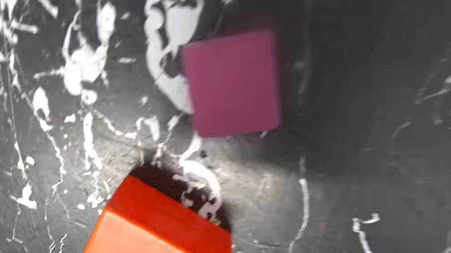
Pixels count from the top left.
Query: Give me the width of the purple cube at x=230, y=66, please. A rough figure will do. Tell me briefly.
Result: 1 inch wide.
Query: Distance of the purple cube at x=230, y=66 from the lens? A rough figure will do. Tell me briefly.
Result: Maybe 4 inches.
